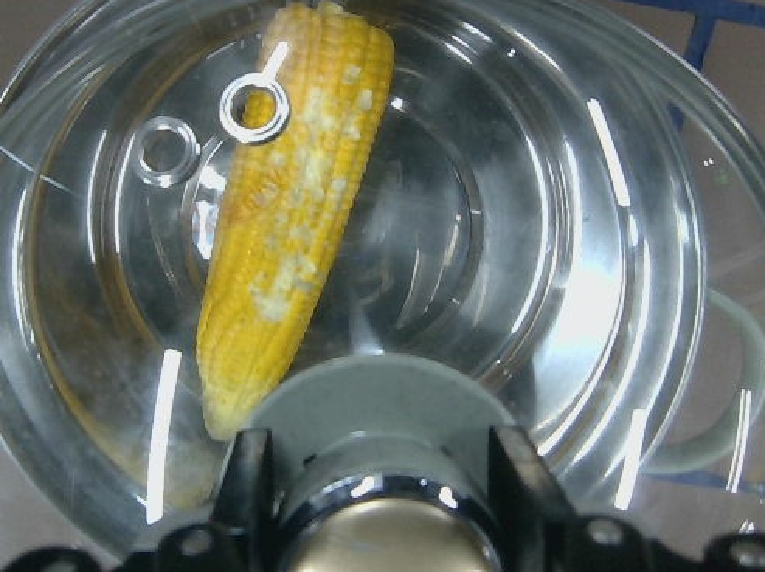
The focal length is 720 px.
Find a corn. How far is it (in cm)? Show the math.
Location: (294, 185)
Edges: (232, 434), (340, 9)
Apparent size = sqrt((340 - 232)^2 + (434 - 9)^2) = 439 px
True size: about 17.0 cm
Depth = focal length * true size / apparent size = 720 * 17.0 / 439 = 27.9 cm
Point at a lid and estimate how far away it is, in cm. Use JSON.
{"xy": [469, 175], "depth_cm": 28.8}
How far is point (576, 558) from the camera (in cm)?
10.4
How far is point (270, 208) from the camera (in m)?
0.271
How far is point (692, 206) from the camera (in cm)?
23.3
